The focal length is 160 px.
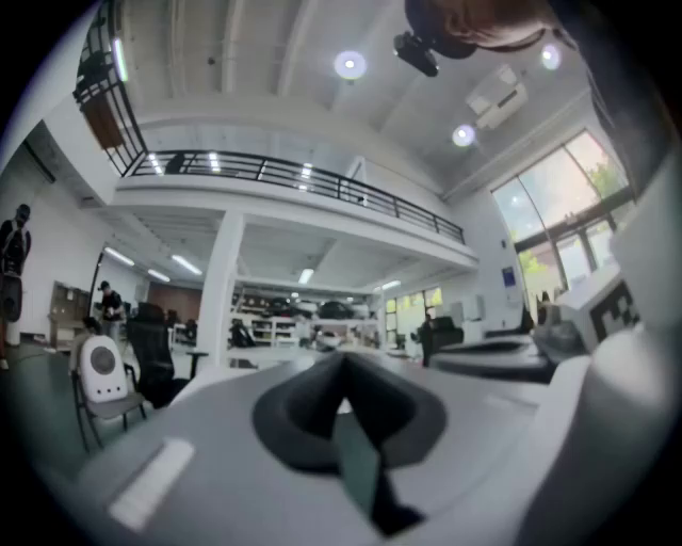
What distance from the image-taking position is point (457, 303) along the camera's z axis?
3713 millimetres

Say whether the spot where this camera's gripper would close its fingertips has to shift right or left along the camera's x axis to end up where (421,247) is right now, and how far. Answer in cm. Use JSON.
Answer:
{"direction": "right", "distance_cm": 140.1}

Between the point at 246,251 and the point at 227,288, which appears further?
the point at 246,251

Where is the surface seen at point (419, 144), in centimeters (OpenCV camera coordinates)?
(210.6, -355.6, 346.8)

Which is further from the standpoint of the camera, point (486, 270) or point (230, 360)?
point (486, 270)

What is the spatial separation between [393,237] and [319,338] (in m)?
1.87

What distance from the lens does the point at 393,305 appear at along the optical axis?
22.456 ft

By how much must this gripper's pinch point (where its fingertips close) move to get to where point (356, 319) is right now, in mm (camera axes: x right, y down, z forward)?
(173, 537, 1930)

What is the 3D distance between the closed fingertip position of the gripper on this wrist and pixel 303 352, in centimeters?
206.5

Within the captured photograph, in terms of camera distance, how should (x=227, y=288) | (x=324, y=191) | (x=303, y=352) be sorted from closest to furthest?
1. (x=227, y=288)
2. (x=303, y=352)
3. (x=324, y=191)

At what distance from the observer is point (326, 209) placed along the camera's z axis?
82.44 inches

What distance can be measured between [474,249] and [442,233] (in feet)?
3.74

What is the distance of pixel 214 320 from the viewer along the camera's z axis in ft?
4.28

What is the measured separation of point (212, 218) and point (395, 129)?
14.677ft

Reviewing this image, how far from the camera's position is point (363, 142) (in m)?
3.23

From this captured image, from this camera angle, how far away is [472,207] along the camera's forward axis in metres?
3.77

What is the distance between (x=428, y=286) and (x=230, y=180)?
230.09 inches

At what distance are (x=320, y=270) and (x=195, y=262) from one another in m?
3.51

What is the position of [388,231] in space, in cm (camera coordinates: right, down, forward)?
(72.4, -66.4, 244.3)

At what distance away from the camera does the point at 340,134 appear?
118.69 inches

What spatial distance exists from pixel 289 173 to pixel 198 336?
260.7 cm

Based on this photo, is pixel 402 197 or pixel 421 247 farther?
pixel 402 197

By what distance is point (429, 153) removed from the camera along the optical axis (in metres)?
3.66

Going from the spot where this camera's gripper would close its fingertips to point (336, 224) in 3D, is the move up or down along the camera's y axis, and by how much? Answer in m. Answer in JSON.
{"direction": "up", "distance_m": 0.721}

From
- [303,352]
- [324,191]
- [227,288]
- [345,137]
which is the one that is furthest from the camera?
[345,137]

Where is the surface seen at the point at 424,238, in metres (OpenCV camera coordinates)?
(1.498, -0.651, 2.718)

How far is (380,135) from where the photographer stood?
343.6 cm
